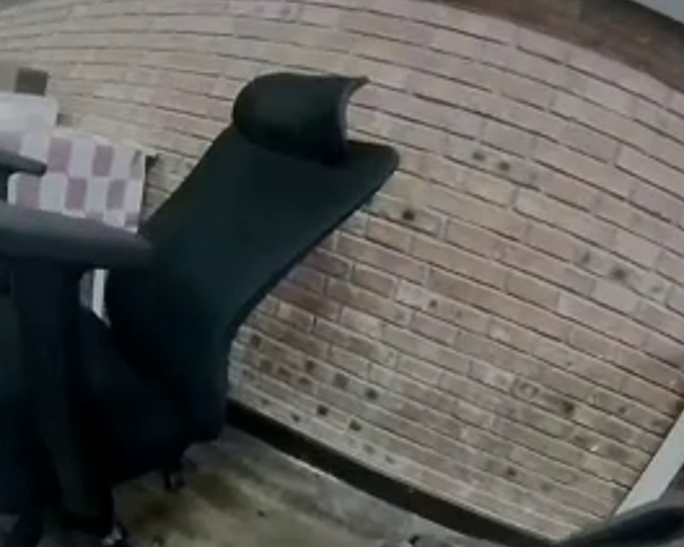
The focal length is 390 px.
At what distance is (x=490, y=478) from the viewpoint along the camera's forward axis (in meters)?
0.892

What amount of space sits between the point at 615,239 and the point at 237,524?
3.633 feet

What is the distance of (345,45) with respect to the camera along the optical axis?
935 millimetres

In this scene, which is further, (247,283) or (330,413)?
(330,413)

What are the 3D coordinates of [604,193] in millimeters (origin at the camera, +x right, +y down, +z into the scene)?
(560, -195, 743)

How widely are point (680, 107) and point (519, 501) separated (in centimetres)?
105.8

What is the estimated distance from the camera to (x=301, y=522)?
2.880ft

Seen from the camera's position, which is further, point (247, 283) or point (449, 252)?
point (449, 252)

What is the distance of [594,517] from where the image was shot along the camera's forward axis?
30.94 inches

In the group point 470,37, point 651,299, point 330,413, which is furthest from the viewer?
point 330,413

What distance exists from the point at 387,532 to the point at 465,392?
443 millimetres

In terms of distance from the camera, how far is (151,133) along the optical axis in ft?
3.893

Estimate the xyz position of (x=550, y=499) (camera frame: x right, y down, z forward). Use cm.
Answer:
(54.6, 59.1, 83.2)

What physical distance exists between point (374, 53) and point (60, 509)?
1.045 m

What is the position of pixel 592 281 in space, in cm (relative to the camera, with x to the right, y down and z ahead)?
(55.1, 0.1, 76.8)

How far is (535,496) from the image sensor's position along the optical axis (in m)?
0.849

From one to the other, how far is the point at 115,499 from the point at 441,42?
4.294 feet

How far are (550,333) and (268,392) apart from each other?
31.48 inches

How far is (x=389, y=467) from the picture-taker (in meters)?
1.003

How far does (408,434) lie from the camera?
0.971 meters

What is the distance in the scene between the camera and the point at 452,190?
34.38 inches

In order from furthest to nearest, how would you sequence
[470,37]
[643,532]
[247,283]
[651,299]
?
1. [470,37]
2. [651,299]
3. [247,283]
4. [643,532]
